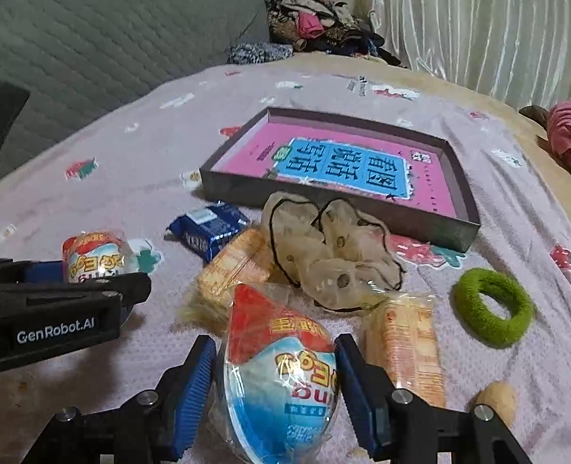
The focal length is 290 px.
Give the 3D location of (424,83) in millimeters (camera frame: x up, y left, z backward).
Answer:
(647, -586, -1003)

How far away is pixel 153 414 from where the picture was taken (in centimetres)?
6.1

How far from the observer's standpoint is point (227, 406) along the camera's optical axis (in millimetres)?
81

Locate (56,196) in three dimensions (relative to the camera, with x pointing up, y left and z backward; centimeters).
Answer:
(6.1, 31.6, -30.6)

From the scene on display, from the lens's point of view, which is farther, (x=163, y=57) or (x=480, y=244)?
(x=163, y=57)

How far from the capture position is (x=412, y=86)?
88.8 cm

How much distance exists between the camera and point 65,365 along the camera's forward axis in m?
0.142

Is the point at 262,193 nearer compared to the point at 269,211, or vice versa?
the point at 269,211

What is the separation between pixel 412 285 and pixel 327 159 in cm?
21.7

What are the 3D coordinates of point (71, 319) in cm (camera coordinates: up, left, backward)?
(-2.9, 7.7, -7.9)

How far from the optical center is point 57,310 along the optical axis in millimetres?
73

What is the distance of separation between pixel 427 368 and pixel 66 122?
0.798 meters

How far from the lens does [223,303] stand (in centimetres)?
17.1

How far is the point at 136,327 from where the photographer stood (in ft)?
0.575

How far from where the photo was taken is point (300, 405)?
8.2 centimetres

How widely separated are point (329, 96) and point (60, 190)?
54.4 cm

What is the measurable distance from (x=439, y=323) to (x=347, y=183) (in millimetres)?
196

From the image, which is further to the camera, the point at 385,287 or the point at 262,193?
the point at 262,193

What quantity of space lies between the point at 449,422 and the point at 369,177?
0.313 m

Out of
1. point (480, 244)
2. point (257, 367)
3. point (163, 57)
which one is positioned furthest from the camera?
point (163, 57)

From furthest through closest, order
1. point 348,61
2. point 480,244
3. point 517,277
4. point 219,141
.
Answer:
point 348,61, point 219,141, point 480,244, point 517,277

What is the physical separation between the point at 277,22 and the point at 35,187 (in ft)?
5.629

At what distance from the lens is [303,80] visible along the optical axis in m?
0.704
